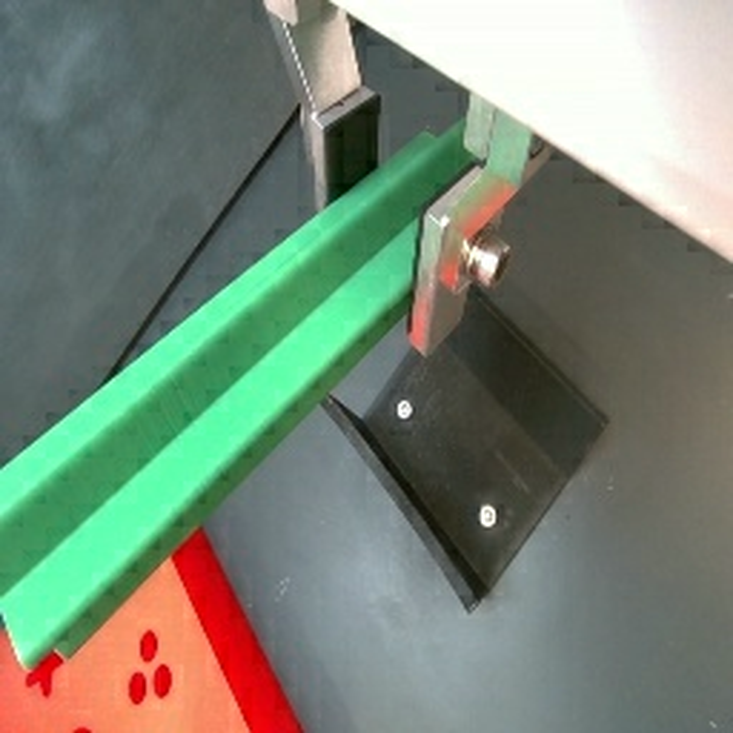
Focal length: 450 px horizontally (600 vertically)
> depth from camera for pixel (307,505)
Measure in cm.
33.2 cm
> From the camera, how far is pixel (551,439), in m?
0.272 m
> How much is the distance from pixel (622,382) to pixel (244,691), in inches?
10.9 in
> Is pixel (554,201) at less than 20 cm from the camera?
no
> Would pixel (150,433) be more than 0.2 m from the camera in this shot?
no
